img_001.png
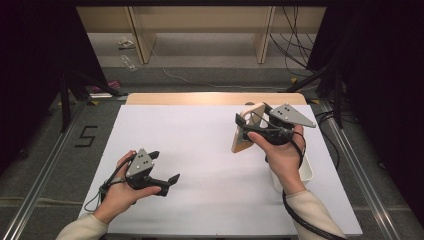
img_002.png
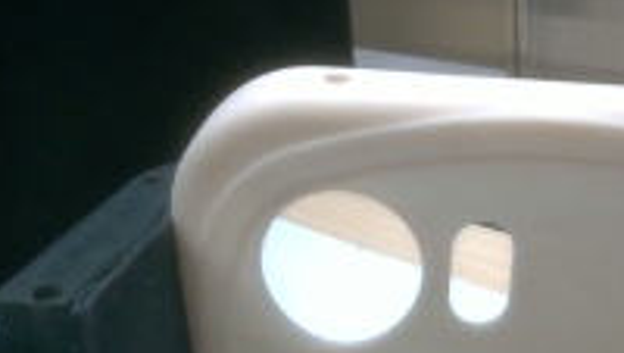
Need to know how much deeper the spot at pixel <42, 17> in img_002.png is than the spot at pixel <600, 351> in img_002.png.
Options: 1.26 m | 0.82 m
1.26 m
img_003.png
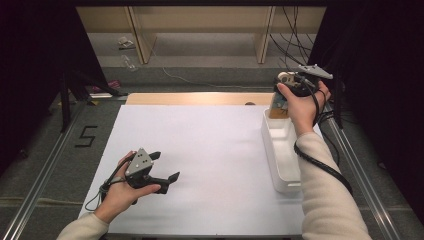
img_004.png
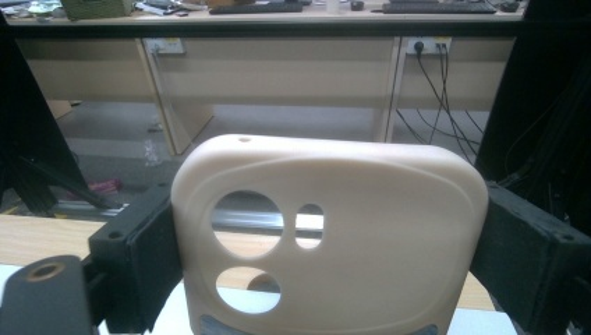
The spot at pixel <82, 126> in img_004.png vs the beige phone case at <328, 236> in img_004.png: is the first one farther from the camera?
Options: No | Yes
Yes
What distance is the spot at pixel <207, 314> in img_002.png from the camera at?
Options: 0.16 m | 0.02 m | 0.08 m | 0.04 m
0.08 m
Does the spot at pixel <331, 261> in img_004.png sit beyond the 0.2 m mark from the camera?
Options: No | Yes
No
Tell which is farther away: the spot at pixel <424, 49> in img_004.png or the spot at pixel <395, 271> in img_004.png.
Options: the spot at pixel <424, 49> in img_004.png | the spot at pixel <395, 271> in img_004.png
the spot at pixel <424, 49> in img_004.png
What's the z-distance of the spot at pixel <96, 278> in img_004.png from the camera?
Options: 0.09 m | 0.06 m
0.06 m
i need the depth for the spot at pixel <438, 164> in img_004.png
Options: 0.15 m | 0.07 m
0.07 m
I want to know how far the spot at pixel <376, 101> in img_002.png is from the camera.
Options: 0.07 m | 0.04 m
0.07 m
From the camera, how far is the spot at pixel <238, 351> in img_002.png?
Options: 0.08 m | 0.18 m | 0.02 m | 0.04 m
0.08 m
